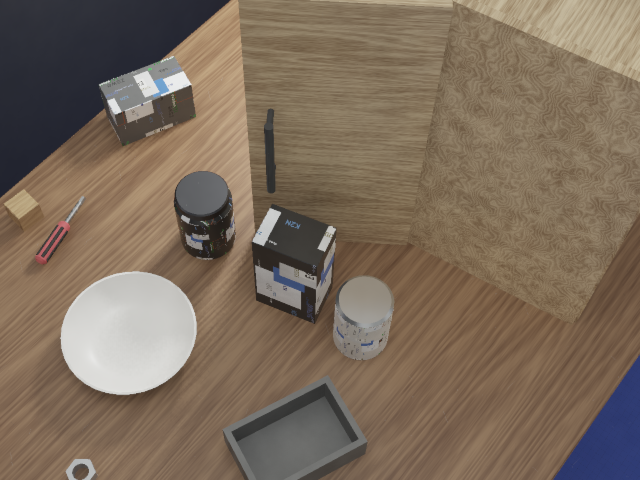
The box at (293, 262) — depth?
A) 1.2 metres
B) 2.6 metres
A
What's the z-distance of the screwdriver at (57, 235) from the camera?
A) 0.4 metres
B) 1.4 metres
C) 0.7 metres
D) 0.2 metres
B
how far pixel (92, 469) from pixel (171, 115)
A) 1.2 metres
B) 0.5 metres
B
